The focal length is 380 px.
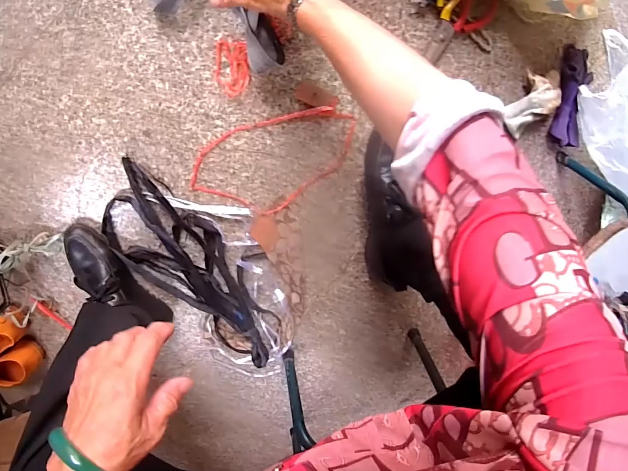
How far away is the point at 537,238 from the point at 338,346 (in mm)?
596

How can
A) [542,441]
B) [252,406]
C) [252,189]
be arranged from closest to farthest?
[542,441]
[252,189]
[252,406]

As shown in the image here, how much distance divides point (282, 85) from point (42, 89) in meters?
0.346

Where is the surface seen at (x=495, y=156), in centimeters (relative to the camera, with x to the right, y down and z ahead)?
(10.4, -4.0, 19.3)

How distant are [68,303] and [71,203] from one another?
21.6 centimetres

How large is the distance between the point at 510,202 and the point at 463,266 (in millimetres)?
42

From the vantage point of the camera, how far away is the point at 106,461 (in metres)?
0.191

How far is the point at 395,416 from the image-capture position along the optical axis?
0.743ft

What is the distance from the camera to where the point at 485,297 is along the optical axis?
0.585 ft

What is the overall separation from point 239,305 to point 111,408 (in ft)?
1.307

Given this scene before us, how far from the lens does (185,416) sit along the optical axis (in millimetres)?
766

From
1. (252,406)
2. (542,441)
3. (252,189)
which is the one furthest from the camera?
(252,406)

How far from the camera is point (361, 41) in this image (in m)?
0.249

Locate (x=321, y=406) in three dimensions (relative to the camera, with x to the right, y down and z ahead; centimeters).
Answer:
(3.2, 39.0, 80.8)

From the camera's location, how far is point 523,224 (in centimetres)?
17.4

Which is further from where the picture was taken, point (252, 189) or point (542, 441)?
point (252, 189)

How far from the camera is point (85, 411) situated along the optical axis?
20.4 cm

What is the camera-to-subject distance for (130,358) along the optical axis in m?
0.237

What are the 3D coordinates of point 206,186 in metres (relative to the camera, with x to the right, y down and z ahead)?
(-0.153, -0.070, 0.523)

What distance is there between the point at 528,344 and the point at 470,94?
0.479 ft

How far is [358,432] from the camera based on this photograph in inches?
8.84
